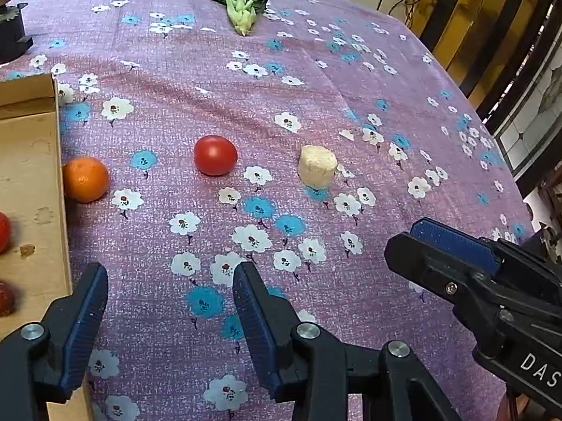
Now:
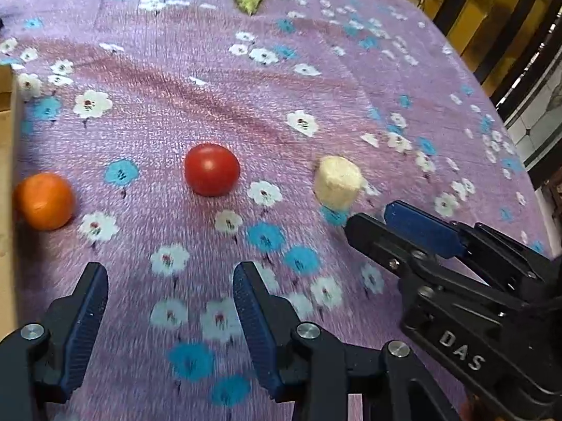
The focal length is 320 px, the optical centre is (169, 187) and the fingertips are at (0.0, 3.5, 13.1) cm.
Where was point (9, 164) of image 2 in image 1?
[54, 151]
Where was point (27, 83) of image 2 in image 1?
[61, 91]
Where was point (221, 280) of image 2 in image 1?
[226, 239]
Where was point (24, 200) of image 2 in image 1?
[69, 176]
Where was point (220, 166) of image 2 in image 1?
[222, 153]
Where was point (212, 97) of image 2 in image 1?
[213, 102]
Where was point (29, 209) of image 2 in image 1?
[74, 182]
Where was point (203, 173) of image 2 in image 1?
[208, 158]
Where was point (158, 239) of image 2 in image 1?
[175, 208]
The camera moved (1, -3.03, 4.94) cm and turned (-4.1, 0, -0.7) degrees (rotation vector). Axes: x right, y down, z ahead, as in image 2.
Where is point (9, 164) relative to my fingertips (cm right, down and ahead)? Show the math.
Same point in image 1: (54, 151)
Lens distortion: too large to triangulate
Estimated depth: about 15.1 cm
Right of the camera: about -8.3 cm
Down from the camera: about -1.2 cm
Offset = (right, down, depth) - fingertips = (-8.3, -1.2, 15.1) - (0.0, 3.5, 13.1) = (-8.3, -4.7, 2.0) cm
Between the fingers? no
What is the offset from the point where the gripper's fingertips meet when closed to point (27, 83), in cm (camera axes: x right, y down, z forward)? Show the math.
Same point in image 1: (61, 91)
Lens distortion: too large to triangulate
Estimated depth: about 22.5 cm
Right of the camera: about -11.2 cm
Down from the camera: about -8.2 cm
Offset = (right, down, depth) - fingertips = (-11.2, -8.2, 22.5) - (0.0, 3.5, 13.1) = (-11.2, -11.7, 9.4) cm
Between the fingers? no
